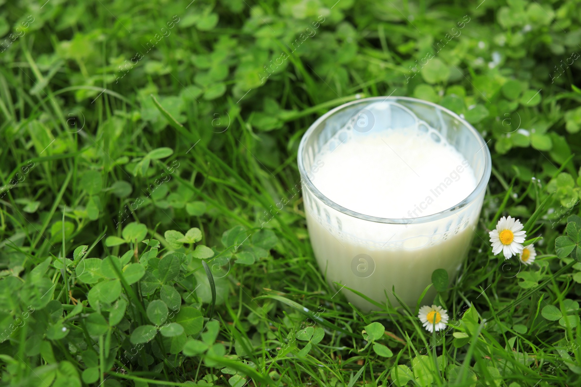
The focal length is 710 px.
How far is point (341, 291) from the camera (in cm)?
35.8
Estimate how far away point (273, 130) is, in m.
0.437
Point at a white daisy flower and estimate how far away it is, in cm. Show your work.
Location: (508, 237)
Edge pixels: (504, 257), (512, 217)
Span in the image = sqrt((512 - 504)^2 + (257 - 217)^2) = 41 px
Actual span: about 1.8 cm
Distance from the camera = focal length * actual span / span in the image = 710 * 1.8 / 41 = 31.2 cm
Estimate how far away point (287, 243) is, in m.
0.382
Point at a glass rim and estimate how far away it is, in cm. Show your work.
Location: (394, 221)
Edge pixels: (299, 160), (490, 172)
Span in the image = sqrt((490 - 299)^2 + (172 - 160)^2) = 191 px
Actual span: about 8.6 cm
Distance from the camera = focal length * actual span / span in the image = 710 * 8.6 / 191 = 32.0 cm
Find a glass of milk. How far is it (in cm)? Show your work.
Location: (392, 196)
Edge pixels: (374, 307), (404, 97)
Span in the image = sqrt((404 - 374)^2 + (307 - 97)^2) = 212 px
Actual span: about 10.0 cm
Distance from the camera = focal length * actual span / span in the image = 710 * 10.0 / 212 = 33.5 cm
